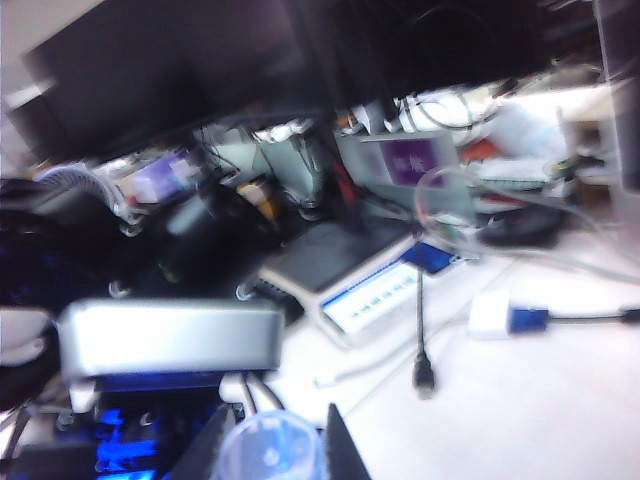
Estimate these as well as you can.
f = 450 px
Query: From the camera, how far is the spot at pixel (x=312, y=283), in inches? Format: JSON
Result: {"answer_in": 28.3}
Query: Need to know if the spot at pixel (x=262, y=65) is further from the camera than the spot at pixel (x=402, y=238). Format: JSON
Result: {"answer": false}
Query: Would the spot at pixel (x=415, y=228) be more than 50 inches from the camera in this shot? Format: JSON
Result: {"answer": false}
